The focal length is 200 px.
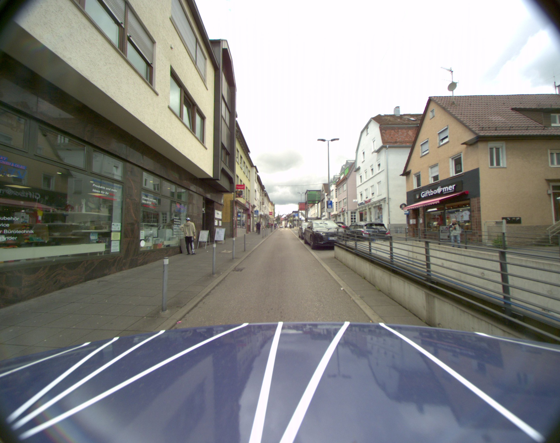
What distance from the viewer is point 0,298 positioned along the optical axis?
10.9 feet

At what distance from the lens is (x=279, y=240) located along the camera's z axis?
58.5 feet

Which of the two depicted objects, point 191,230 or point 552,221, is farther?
point 552,221

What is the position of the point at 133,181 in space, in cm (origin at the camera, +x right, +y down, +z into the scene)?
(-471, -134, 627)

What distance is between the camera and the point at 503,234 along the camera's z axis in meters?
11.0

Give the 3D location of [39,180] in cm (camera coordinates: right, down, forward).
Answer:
(-897, -161, 729)

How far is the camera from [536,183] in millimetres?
12106

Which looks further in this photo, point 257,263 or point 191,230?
point 191,230

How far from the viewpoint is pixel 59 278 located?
4.18 metres

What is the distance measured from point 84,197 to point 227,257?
9.20 m

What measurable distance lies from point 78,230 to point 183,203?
175 inches

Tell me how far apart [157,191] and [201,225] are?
2.99 metres

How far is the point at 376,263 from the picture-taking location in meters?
4.52

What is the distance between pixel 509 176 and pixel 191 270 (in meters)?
18.6

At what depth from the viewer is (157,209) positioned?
1119 centimetres

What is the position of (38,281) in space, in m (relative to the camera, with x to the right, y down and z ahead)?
(-4.72, 1.12, 3.84)

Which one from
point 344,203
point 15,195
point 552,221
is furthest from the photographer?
point 344,203

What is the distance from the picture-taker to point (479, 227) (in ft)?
40.3

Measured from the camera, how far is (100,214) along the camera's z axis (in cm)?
596

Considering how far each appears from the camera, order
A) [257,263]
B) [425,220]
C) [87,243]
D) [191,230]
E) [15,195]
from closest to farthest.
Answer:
[87,243] < [257,263] < [191,230] < [15,195] < [425,220]

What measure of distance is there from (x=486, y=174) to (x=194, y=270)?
17.2 m

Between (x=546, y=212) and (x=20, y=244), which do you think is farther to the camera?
(x=546, y=212)

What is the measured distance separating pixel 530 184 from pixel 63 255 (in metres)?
21.8
